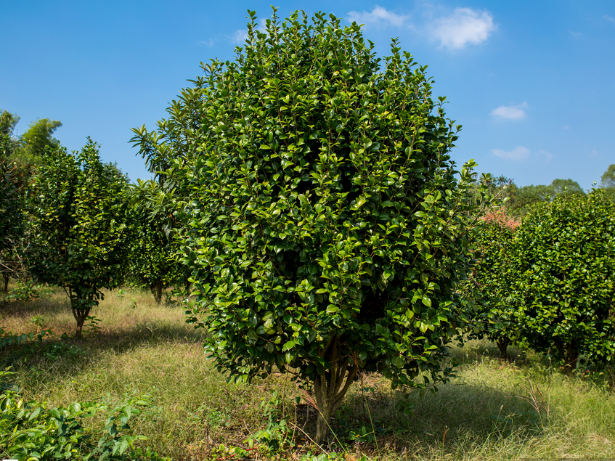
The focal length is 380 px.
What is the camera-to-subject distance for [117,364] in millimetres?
6229

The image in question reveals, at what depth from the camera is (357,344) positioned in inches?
133

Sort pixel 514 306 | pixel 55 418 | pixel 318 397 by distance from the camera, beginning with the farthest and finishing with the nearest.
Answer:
pixel 514 306 → pixel 318 397 → pixel 55 418

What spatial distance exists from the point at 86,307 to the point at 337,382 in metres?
6.00

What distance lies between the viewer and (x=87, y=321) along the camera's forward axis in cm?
964

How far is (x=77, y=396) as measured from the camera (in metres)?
4.81

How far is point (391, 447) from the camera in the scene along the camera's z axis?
3.92m

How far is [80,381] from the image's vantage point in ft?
17.5

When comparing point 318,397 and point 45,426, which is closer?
point 45,426

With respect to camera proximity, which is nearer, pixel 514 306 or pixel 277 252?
pixel 277 252

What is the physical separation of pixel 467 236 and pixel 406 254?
0.62 m

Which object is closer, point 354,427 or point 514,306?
point 354,427

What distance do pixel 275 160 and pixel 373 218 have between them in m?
1.03

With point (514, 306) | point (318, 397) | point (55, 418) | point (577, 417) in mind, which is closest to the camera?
point (55, 418)

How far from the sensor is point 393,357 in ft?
10.2

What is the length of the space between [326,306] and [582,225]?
618 cm

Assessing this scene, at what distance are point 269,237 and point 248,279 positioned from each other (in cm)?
41

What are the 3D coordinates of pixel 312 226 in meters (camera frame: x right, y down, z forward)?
(0.04, -0.04, 3.03)

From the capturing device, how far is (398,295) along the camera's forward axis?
3.25 meters

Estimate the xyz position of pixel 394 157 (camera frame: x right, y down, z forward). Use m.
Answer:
(0.75, -0.63, 3.22)

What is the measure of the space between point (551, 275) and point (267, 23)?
6.59m

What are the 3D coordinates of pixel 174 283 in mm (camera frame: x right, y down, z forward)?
(-5098, 2033, 14777)

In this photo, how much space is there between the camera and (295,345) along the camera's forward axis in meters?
3.17
